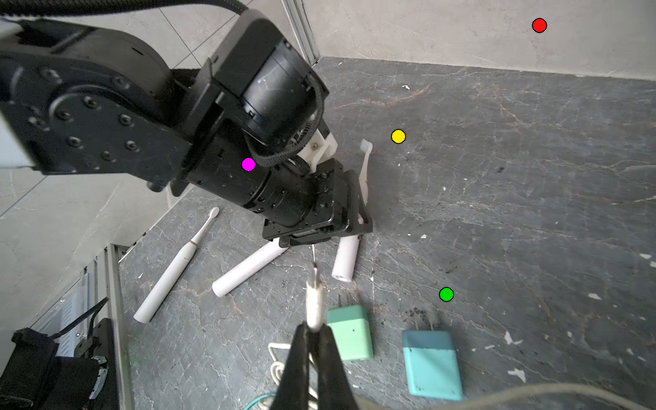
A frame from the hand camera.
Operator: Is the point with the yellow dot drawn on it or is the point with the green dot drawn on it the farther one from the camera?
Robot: the point with the yellow dot drawn on it
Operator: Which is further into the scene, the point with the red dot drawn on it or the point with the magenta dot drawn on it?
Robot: the point with the red dot drawn on it
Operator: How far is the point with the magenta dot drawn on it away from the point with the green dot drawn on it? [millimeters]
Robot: roughly 226 millimeters
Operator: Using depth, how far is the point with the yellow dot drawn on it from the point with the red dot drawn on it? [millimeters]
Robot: roughly 217 millimeters
